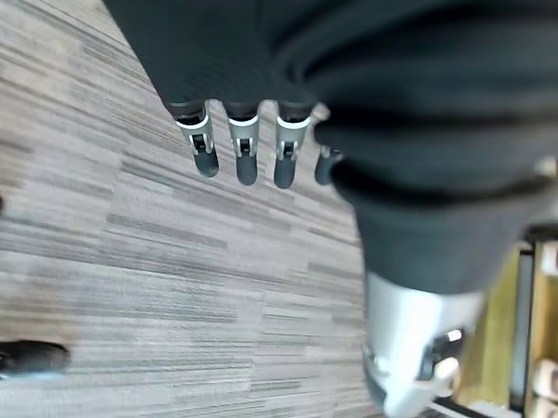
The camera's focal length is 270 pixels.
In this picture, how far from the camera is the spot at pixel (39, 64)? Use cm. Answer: Around 46.7 cm
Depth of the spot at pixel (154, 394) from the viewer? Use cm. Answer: Around 59.1 cm
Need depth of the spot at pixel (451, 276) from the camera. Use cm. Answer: Around 6.2 cm
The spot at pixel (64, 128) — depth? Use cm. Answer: Around 49.3 cm
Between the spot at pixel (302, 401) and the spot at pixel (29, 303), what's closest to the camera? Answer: The spot at pixel (29, 303)
